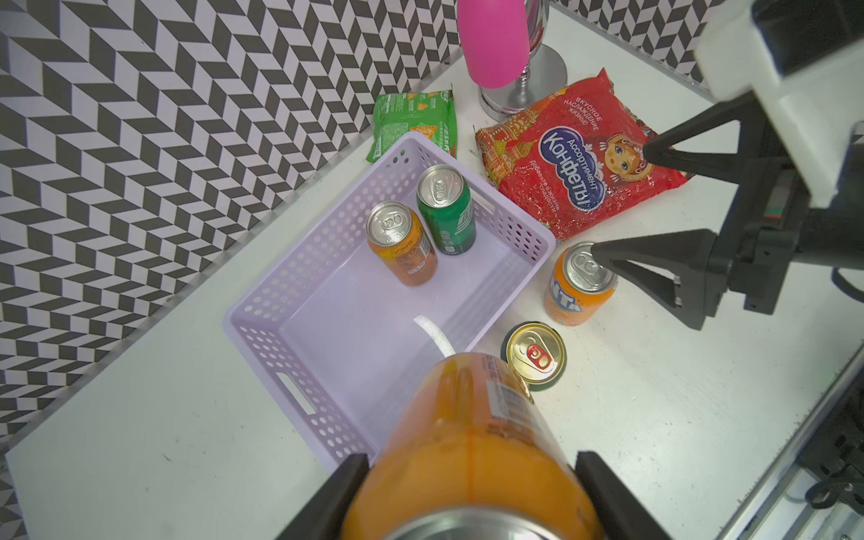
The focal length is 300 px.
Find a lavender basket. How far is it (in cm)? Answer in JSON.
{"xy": [322, 329], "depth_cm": 44.2}
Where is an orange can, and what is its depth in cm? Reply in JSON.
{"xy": [583, 282], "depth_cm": 30.7}
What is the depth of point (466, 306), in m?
0.43
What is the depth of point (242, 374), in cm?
43.6
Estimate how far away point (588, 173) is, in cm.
41.9
